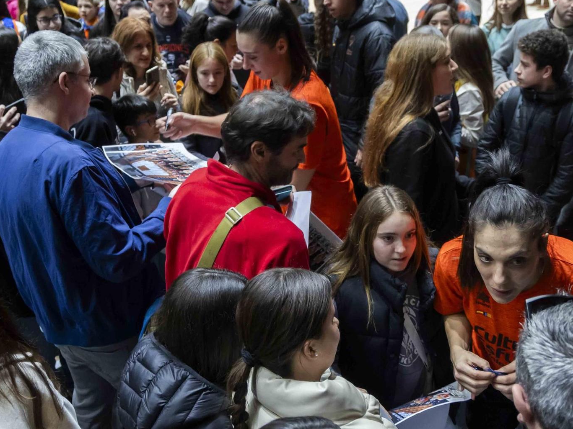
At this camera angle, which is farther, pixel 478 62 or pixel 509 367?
pixel 478 62

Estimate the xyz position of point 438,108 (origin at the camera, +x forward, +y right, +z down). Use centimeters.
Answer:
(364, 86, -60)

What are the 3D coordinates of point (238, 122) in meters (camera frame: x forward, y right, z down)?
(1.92, -0.15, -0.28)

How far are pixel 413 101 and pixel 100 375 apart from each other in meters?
1.72

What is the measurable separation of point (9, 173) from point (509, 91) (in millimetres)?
2562

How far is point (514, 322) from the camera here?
2.12 meters

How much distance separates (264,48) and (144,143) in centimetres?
69

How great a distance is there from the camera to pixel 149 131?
3.29 meters

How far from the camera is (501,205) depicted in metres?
1.97

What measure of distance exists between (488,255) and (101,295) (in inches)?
50.3

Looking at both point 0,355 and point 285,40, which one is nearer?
point 0,355

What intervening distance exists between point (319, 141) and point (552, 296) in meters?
1.25

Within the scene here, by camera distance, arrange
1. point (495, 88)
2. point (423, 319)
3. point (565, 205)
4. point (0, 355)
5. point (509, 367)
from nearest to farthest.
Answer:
point (0, 355) < point (509, 367) < point (423, 319) < point (565, 205) < point (495, 88)

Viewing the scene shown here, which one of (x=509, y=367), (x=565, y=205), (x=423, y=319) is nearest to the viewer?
(x=509, y=367)

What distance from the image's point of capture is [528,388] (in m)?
1.37

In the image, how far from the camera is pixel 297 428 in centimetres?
121

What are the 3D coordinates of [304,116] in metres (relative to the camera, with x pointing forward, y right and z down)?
(1.98, 0.06, -0.31)

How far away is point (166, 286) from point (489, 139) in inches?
80.4

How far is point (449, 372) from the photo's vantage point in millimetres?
2760

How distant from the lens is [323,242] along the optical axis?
2.55m

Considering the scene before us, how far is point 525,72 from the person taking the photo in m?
3.31

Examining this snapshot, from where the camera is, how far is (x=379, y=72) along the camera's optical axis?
398 centimetres
